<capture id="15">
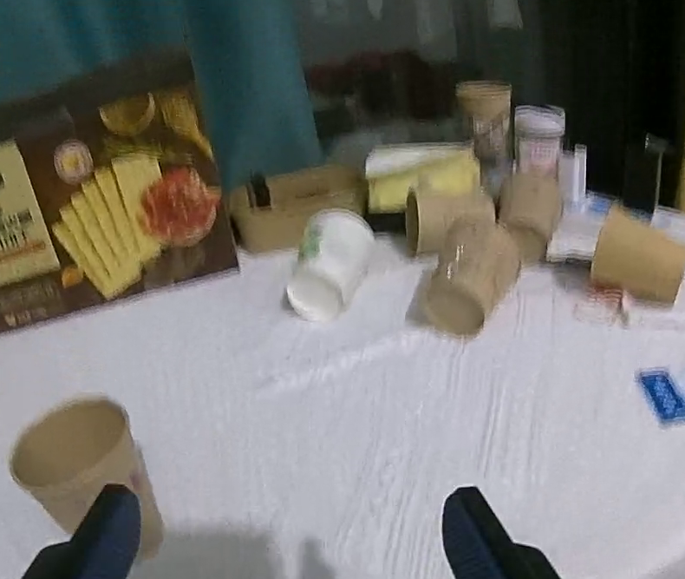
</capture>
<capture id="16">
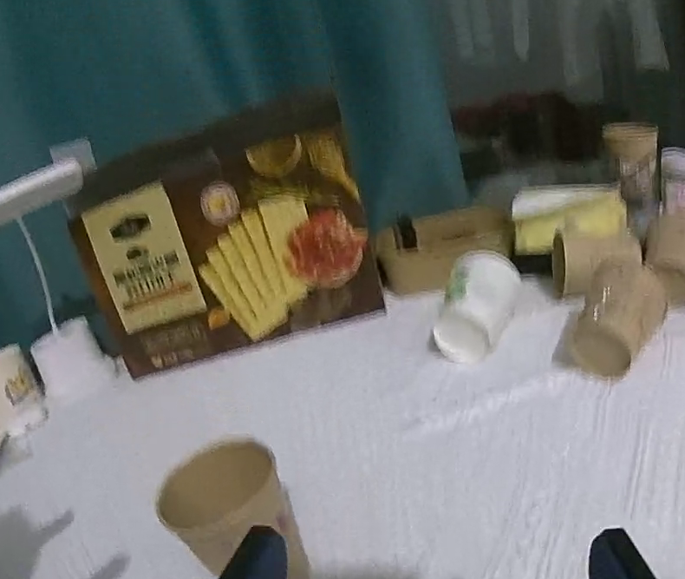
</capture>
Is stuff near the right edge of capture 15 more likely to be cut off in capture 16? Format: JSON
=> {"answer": "yes"}
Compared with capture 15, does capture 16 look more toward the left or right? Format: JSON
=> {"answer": "left"}
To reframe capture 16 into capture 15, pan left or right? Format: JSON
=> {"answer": "right"}
